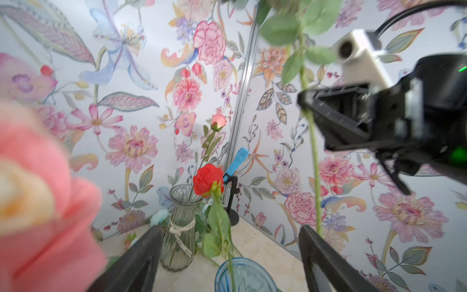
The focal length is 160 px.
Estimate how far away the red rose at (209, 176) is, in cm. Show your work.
Real size ≈ 7.4 cm
Edges: (194, 191), (219, 167)
Apparent size = sqrt((219 - 194)^2 + (191 - 167)^2) = 35 px
Depth = focal length * real size / apparent size = 160 * 7.4 / 35 = 33.8 cm
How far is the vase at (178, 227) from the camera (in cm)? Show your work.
Real size ≈ 7.6 cm
Edges: (168, 226), (194, 230)
Apparent size = sqrt((194 - 168)^2 + (230 - 226)^2) = 26 px
Depth = focal length * real size / apparent size = 160 * 7.6 / 26 = 46.8 cm
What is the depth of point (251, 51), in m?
0.817
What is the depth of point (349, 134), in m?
0.180
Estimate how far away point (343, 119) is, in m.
0.174
